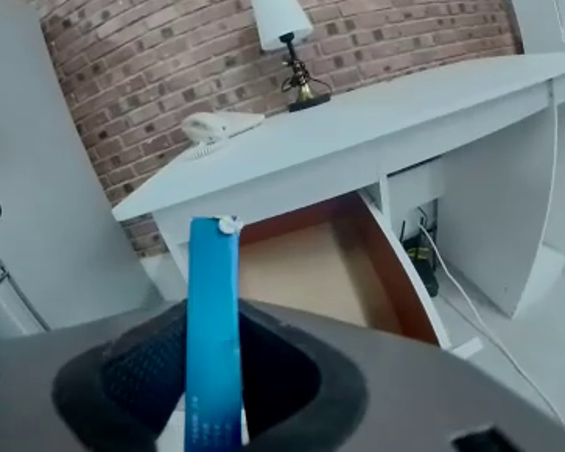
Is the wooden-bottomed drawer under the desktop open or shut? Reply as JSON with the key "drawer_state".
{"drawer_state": "open"}
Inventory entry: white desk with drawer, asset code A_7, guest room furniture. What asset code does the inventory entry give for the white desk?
The asset code for the white desk is A_7.
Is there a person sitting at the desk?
No, nobody is there.
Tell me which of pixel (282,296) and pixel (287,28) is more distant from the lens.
Pixel (287,28).
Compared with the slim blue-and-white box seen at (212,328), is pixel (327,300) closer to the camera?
No.
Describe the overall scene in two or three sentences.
A blue object is held upright in the foreground by a dark gripper, in front of a white desk against a brick-patterned wall. A lamp and a white corded device sit on the desk. A cable runs across the floor on the right.
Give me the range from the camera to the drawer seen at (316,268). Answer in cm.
41.1 cm.
